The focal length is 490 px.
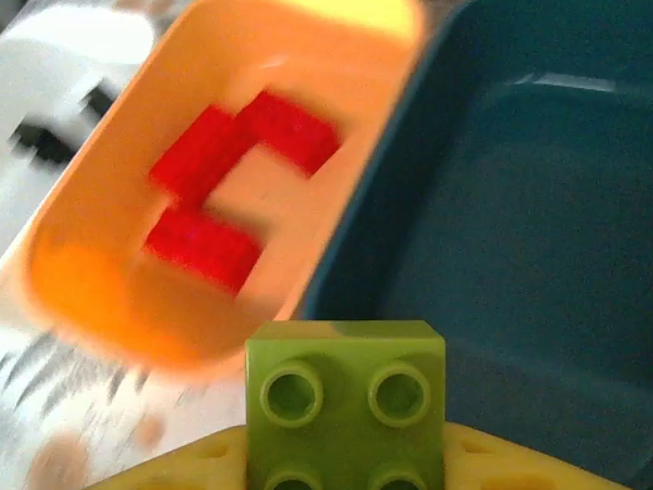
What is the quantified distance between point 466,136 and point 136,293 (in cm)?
21.7

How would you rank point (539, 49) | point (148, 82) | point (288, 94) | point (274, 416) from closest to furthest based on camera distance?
point (274, 416) → point (539, 49) → point (148, 82) → point (288, 94)

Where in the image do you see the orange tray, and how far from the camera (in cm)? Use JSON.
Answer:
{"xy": [121, 290], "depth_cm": 29.5}

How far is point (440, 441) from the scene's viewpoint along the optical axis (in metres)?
0.08

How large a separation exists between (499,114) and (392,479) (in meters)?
0.26

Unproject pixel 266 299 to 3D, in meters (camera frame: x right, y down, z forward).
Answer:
(-0.033, 0.031, 0.275)

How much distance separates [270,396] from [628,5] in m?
0.26

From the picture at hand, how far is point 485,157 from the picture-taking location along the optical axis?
0.28 meters

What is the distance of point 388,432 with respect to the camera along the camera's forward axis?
0.08 meters

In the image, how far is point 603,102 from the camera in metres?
0.27

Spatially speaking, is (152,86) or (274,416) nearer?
(274,416)

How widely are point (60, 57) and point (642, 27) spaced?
393 millimetres

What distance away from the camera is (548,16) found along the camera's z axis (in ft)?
0.84

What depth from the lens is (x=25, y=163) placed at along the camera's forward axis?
0.39m

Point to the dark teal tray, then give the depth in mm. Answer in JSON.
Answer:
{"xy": [559, 215], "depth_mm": 251}

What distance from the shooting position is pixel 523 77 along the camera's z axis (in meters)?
0.29

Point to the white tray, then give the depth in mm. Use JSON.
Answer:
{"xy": [6, 103], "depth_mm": 384}

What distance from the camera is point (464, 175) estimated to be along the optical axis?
0.28m

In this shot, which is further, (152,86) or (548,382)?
(152,86)

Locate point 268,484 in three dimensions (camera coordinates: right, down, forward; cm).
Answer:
(-0.9, 3.7, 7.5)
